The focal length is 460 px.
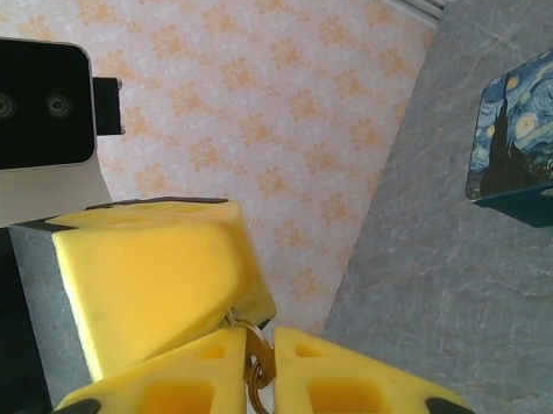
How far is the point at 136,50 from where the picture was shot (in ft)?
2.300

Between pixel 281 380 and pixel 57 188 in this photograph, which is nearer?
pixel 281 380

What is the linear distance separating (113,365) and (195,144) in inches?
26.21

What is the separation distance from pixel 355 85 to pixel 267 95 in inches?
6.38

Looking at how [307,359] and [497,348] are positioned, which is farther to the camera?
[497,348]

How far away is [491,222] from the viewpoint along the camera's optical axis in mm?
486

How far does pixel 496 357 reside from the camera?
0.422 metres

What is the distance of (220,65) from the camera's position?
2.411 feet

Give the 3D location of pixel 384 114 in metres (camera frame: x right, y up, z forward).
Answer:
(0.194, 0.167, 0.813)

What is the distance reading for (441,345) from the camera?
0.491m

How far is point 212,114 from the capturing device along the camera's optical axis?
29.05 inches

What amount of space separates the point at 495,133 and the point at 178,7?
1.744ft

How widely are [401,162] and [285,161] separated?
18.9 cm

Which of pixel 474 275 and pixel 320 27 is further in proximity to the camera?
pixel 320 27

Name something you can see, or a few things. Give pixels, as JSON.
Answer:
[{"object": "key", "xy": [256, 377]}]

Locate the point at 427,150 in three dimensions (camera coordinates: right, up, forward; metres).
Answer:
(0.215, 0.081, 0.650)

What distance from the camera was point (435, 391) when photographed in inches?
2.73

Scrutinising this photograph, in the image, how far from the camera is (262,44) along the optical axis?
2.458 feet
